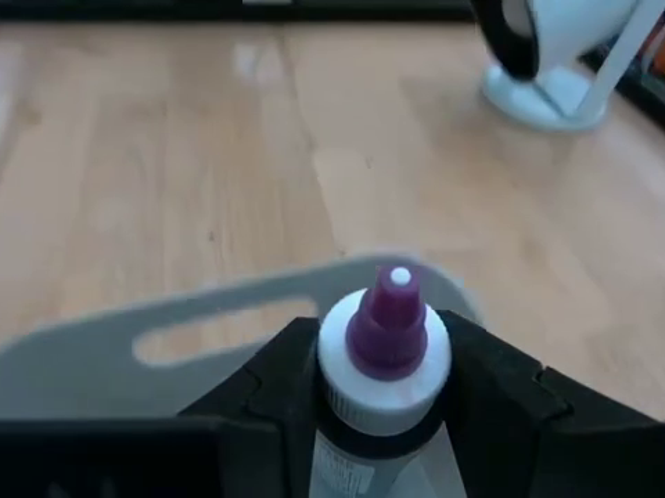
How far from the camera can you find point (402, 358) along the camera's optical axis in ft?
0.259

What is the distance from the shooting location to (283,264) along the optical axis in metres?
0.241

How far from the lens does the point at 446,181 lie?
0.989ft

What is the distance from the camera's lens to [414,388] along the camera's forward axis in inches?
3.22

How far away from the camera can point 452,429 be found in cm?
9.2

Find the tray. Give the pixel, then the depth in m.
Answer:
[96, 374], 0.125 m

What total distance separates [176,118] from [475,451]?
0.996 ft

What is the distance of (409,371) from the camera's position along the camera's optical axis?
82 mm

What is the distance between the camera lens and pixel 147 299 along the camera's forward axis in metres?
0.219

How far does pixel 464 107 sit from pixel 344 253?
19.5 centimetres

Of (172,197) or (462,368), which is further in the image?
(172,197)

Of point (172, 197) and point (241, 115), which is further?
point (241, 115)

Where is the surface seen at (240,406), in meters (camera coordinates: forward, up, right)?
(0.062, -0.022, -0.013)

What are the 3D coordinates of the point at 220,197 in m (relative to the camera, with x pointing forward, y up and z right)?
(0.271, 0.031, -0.067)

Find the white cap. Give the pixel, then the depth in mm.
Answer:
(365, 406), 80 mm

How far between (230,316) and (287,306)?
0.028 metres

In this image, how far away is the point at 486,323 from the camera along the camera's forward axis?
0.749ft

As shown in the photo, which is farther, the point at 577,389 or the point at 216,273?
the point at 216,273

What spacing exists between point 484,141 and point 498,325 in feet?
0.539
